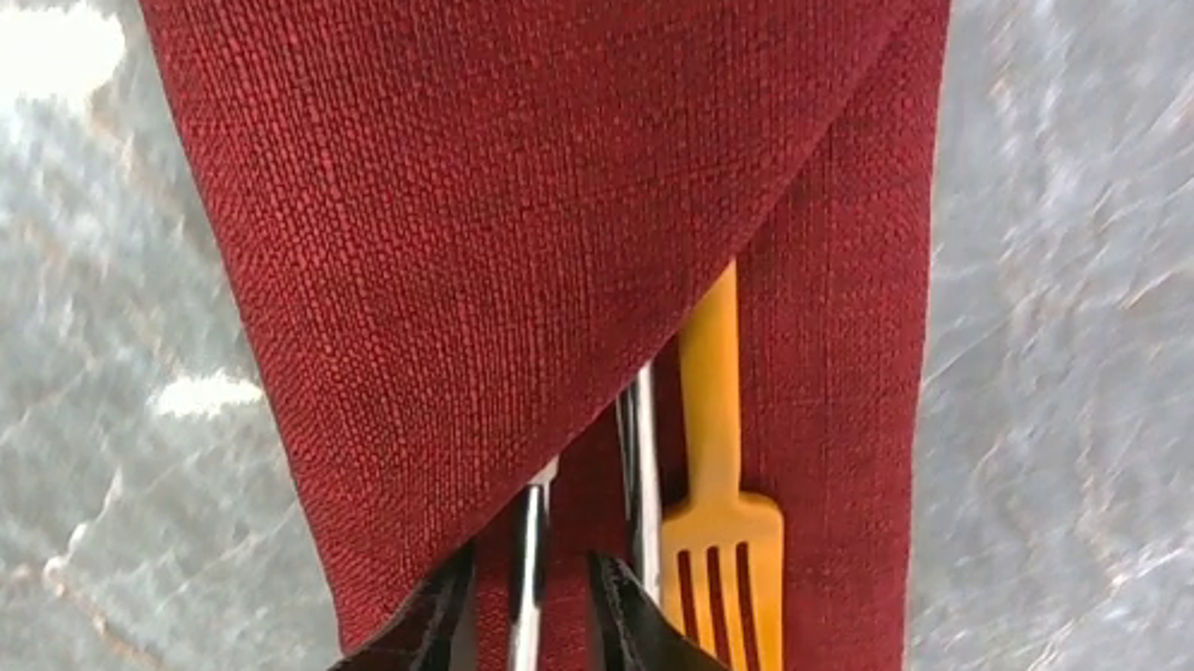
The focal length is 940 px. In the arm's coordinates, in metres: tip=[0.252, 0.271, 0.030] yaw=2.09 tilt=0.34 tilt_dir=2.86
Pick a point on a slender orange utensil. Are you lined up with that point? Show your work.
Slender orange utensil: at (720, 540)
Where the gripper would land: (530, 576)
Gap right in the image ~ 0.029 m
Gap up in the image ~ 0.008 m
Image right, in the arm's axes = (cos(yaw), sin(yaw)) = (cos(2.09), sin(2.09)) = (-0.496, 0.868)
Image up, in the arm's axes = (-sin(yaw), cos(yaw)) = (-0.868, -0.496)
Move = gap right * image right + gap up * image up = 0.029 * (-0.496, 0.868) + 0.008 * (-0.868, -0.496) = (-0.021, 0.021) m
Goal = tip + move = (0.252, 0.271) + (-0.021, 0.021) = (0.231, 0.292) m
Distance to move = sqrt((-0.021)**2 + 0.021**2) = 0.030 m
Lined up (within 0.02 m)? 0.030 >= 0.02, so no
